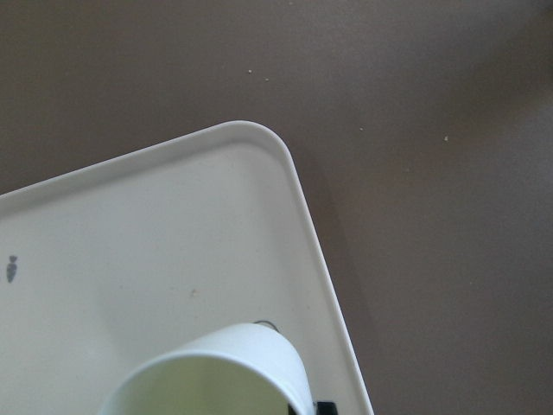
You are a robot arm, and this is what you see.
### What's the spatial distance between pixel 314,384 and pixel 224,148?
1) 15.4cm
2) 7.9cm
1

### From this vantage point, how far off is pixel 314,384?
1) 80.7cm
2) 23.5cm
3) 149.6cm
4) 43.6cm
2

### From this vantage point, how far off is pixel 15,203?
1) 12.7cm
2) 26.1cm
2

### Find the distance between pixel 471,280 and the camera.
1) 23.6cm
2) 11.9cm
1

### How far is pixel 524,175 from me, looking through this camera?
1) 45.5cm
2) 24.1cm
2

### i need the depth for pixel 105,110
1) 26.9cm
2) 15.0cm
1

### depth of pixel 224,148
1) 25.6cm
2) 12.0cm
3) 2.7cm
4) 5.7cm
1

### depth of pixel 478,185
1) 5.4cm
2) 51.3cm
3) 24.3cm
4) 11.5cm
3

